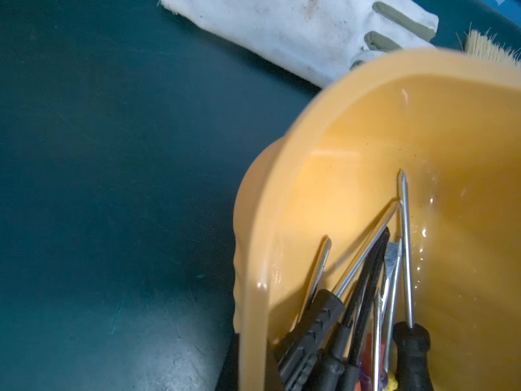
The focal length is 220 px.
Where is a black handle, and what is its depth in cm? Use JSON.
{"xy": [412, 340], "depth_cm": 13.8}
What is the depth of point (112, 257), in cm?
13.1
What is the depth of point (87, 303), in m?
0.125
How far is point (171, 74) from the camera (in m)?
0.148
